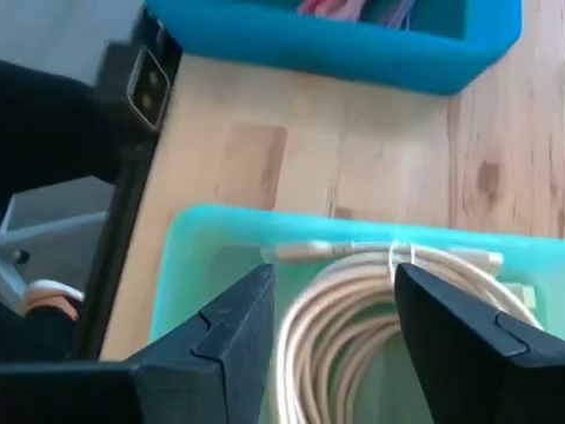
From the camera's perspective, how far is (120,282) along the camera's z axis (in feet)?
0.882

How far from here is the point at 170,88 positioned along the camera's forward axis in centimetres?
30.1

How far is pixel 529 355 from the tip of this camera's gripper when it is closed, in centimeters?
5.6

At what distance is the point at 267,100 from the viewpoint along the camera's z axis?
0.302 metres

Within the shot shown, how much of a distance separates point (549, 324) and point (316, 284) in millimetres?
171

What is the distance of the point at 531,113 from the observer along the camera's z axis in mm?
291

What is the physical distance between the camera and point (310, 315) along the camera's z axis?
21.1 centimetres

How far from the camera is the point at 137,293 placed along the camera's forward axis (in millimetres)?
265

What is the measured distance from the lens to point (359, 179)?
0.281 m

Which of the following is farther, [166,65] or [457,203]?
[166,65]

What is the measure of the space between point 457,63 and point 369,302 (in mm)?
171

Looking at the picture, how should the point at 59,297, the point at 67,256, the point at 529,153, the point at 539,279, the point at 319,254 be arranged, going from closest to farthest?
the point at 319,254 → the point at 539,279 → the point at 529,153 → the point at 59,297 → the point at 67,256

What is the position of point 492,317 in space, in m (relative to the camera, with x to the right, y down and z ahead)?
(0.040, 0.020, 0.070)

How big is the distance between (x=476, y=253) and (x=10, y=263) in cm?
122.0

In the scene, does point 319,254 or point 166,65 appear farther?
point 166,65

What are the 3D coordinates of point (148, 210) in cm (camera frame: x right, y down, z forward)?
(-9.6, -0.1, 28.1)

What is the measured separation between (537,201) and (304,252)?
185 millimetres

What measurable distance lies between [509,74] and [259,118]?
0.681ft

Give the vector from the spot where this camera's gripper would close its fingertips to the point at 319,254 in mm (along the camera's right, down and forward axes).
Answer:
(5, 6, 115)

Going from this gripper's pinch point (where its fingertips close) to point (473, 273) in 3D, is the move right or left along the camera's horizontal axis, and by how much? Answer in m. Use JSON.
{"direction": "right", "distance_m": 0.086}

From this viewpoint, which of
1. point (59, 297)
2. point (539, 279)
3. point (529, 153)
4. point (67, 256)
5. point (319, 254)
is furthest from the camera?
point (67, 256)

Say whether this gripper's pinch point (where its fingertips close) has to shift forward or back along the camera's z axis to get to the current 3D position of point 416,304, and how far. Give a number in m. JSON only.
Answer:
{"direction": "back", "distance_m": 0.021}

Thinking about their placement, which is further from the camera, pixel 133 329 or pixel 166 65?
pixel 166 65

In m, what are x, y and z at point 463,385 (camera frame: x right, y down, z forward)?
(0.034, 0.032, 0.068)

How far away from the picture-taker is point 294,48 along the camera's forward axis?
27.6 centimetres

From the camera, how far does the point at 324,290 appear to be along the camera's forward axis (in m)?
0.212

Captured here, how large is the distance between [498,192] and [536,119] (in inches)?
2.87
